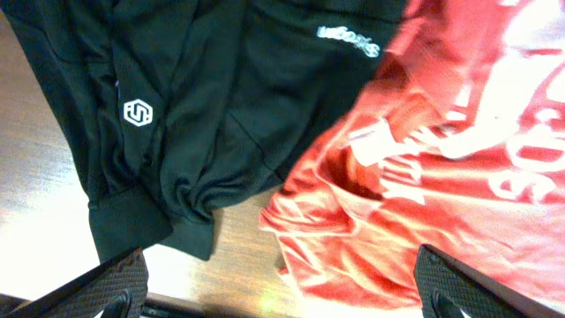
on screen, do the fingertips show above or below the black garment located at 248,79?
below
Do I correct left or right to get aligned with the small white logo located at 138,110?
left
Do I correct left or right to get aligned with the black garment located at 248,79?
left
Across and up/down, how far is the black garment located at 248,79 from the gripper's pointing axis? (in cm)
2.8 cm to the left; 2.9 cm up
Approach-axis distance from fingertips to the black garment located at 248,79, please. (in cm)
about 16.5 cm
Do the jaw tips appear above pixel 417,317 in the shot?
yes
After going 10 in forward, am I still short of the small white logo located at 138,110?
no
